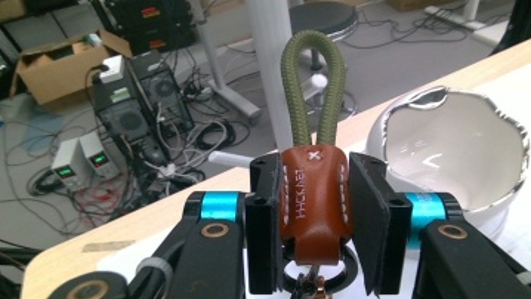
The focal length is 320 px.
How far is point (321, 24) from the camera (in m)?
1.058
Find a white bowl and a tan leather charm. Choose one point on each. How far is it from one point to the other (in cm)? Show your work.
White bowl: at (451, 145), depth ≈ 33.6 cm
Tan leather charm: at (315, 215), depth ≈ 9.6 cm
Offset across the image ≈ 17.0 cm
Depth offset = 33.6 − 9.6 = 24.0 cm
Total distance = √(offset across the image² + depth offset²) = √(17.0² + 24.0²) = 29.4 cm
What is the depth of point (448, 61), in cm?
176.3
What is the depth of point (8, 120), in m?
2.070
